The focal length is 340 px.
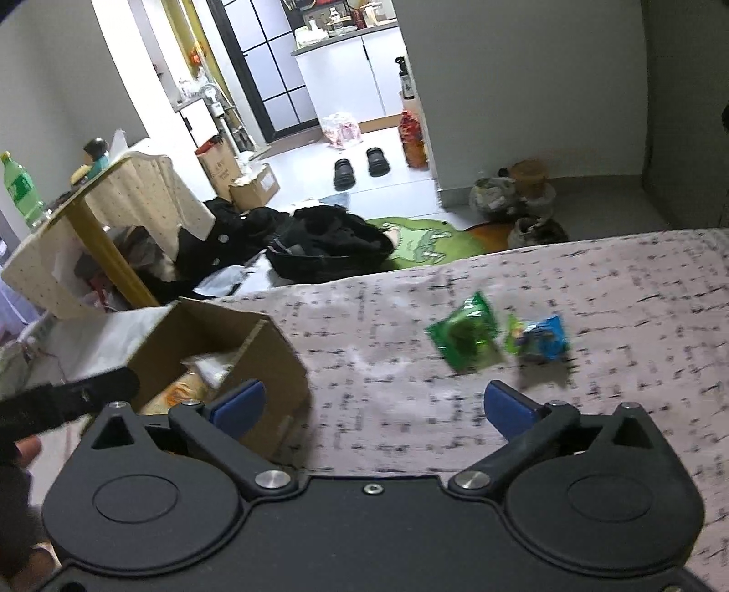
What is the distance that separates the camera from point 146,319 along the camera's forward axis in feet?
1.62

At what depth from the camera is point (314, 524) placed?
45mm

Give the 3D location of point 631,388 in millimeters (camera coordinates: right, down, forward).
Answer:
(207, 71, 210)

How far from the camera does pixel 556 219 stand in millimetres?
1053

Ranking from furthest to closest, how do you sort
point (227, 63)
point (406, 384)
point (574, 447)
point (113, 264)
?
1. point (227, 63)
2. point (113, 264)
3. point (406, 384)
4. point (574, 447)

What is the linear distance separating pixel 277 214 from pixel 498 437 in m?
1.42

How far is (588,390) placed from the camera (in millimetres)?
228

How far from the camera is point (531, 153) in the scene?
42.94 inches

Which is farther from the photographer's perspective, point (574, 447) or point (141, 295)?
point (141, 295)

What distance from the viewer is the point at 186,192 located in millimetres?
858

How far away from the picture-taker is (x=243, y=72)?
2333 millimetres

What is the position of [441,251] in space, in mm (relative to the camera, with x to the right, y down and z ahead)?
(224, -162, 1116)

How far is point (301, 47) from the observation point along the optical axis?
1.86m

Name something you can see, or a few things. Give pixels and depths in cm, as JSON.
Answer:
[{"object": "blue packet", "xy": [542, 339], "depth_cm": 25.5}, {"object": "green packet", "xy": [465, 337], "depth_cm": 29.1}, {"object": "bed cover", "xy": [387, 328], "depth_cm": 34.5}, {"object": "box", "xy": [274, 360], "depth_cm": 26.4}]

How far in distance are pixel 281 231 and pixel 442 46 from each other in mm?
818

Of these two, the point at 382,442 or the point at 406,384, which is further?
the point at 406,384

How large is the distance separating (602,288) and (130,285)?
109.1cm

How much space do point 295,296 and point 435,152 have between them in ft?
3.20
